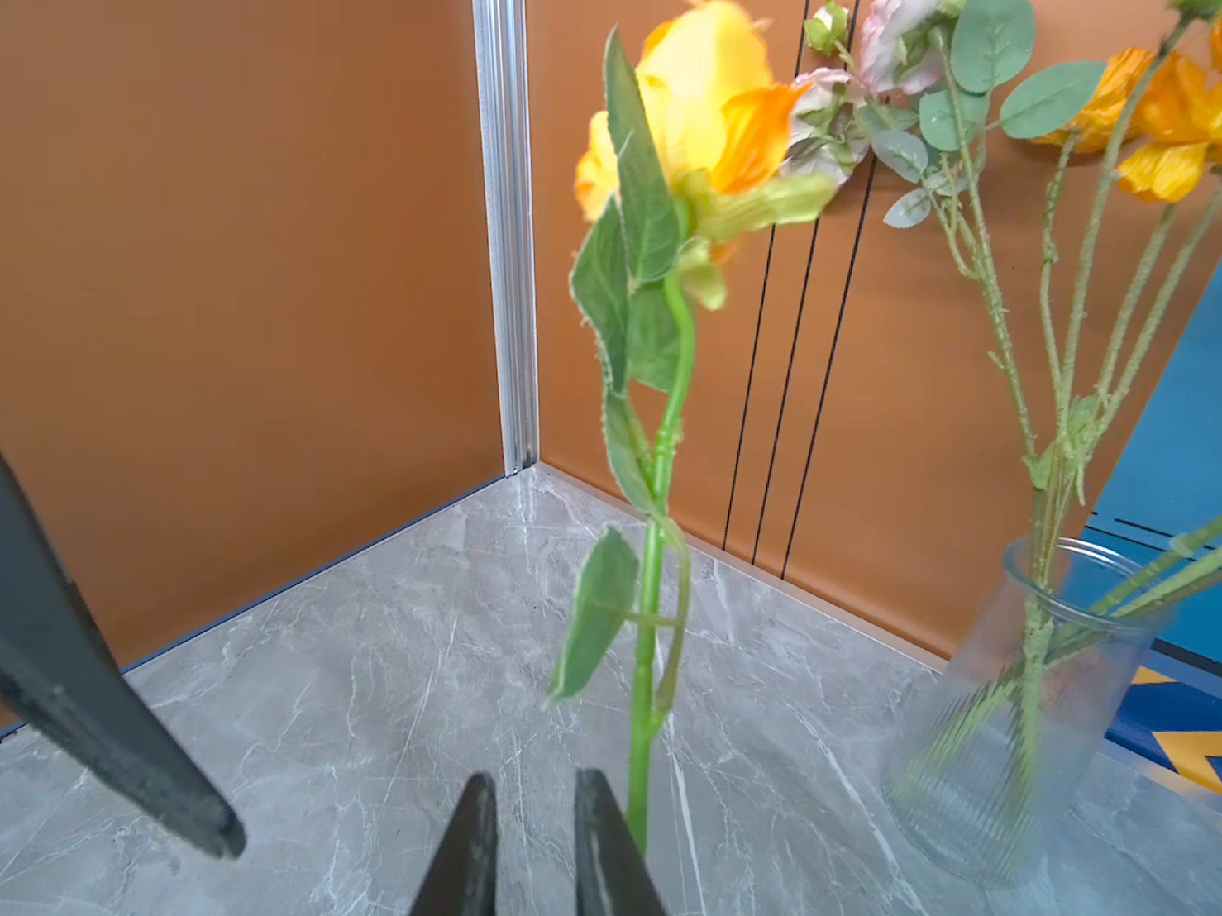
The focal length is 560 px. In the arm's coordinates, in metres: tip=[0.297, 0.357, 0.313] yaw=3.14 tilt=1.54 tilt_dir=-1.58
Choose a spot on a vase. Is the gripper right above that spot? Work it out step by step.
Vase: pixel (1002, 728)
Where the gripper would land: below the picture
Offset right in the picture ≈ 0.271 m
Offset up in the picture ≈ 0.159 m
Picture right, in the arm's axes = (cos(yaw), sin(yaw)) = (cos(3.14), sin(3.14)) = (-1.000, 0.002)
Picture up, in the arm's axes = (-sin(yaw), cos(yaw)) = (-0.002, -1.000)
Move = offset right * picture right + offset up * picture up = 0.271 * (-1.000, 0.002) + 0.159 * (-0.002, -1.000) = (-0.271, -0.158) m
New position = tip + move = (0.297, 0.357) + (-0.271, -0.158) = (0.026, 0.199) m
Distance to move = sqrt((-0.271)^2 + (-0.158)^2) = 0.314 m
Lined up (within 0.02 m)? 0.314 >= 0.02, so no
